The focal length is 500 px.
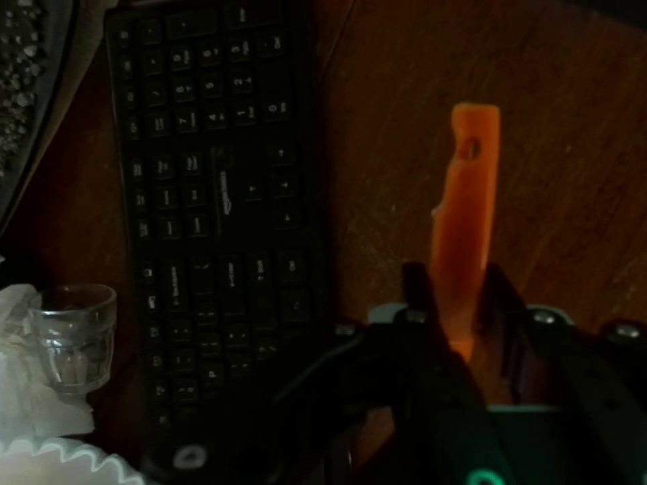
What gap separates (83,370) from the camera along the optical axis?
343mm

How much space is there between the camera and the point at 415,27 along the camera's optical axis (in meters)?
0.286

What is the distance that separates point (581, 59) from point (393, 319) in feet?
0.700

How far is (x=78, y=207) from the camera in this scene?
0.372 metres

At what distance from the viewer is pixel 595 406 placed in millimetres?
85

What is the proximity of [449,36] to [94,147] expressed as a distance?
25.4cm

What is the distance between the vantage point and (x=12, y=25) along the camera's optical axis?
357 mm

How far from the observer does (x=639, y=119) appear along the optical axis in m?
0.251

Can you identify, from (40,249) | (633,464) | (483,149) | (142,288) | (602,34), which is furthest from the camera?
(40,249)

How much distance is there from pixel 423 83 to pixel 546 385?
0.732 feet

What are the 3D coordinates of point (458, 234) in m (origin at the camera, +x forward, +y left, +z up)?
(0.152, -0.042, 0.003)

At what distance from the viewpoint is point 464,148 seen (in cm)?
15.0

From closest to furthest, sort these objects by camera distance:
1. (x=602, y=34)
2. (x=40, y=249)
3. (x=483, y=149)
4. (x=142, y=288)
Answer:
(x=483, y=149), (x=602, y=34), (x=142, y=288), (x=40, y=249)

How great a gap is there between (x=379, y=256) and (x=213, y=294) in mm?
107

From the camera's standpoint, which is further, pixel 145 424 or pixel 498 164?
pixel 145 424

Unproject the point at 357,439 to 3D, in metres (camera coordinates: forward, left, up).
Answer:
(0.314, -0.022, -0.125)

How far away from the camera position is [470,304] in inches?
6.18

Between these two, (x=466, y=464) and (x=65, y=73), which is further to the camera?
(x=65, y=73)

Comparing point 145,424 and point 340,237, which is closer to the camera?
point 340,237

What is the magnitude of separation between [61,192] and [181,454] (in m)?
0.344

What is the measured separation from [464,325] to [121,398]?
290 millimetres

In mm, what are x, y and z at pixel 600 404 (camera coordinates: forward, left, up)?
(85, -49, -29)

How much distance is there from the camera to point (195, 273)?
317 mm
